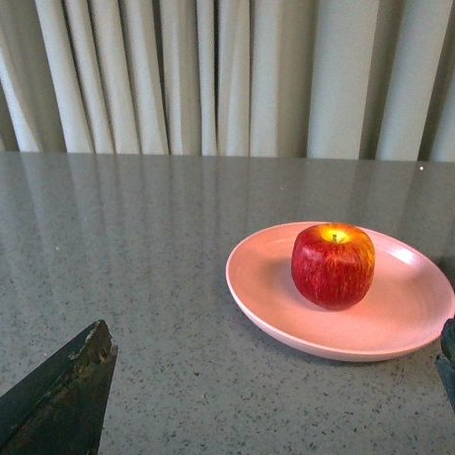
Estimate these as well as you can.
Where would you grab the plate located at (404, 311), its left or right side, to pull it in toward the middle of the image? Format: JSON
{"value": "left"}

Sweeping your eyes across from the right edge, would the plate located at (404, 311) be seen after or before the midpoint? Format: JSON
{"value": "before"}

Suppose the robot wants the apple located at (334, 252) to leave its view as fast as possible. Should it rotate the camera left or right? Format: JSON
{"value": "left"}

